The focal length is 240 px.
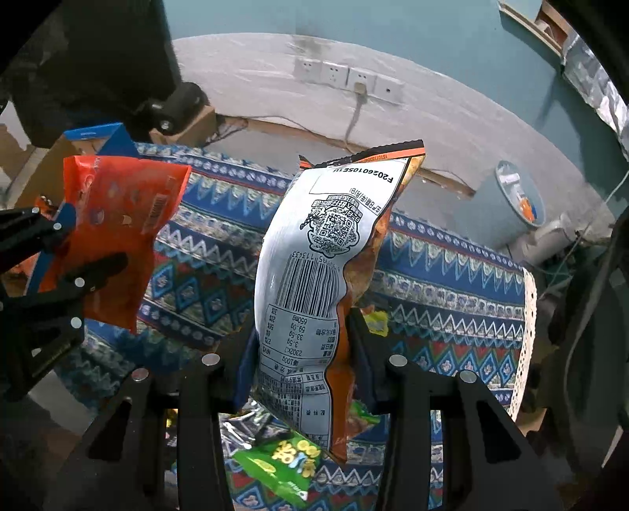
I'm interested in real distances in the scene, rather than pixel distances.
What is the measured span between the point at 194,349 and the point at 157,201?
0.553 ft

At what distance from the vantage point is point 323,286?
3.24 inches

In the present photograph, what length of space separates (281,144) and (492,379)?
0.922 meters

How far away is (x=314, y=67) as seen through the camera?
0.585 metres

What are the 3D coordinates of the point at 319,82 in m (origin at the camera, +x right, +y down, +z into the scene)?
(0.046, -0.547, 0.633)

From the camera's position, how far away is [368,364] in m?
0.073

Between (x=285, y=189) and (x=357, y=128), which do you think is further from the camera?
(x=357, y=128)

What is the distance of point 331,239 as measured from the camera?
0.085 m

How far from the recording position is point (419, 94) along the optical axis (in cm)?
54.6

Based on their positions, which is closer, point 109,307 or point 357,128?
point 109,307

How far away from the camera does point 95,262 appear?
0.370 ft

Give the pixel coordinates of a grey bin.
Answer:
[515,204]

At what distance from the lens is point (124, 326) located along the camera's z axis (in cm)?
15.8

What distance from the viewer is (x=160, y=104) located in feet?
2.127

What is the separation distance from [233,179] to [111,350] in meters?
0.271

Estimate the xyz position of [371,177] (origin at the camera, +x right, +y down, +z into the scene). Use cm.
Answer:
(2.7, -3.1, 9.2)

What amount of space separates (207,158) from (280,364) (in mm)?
312

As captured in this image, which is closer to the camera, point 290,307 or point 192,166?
point 290,307
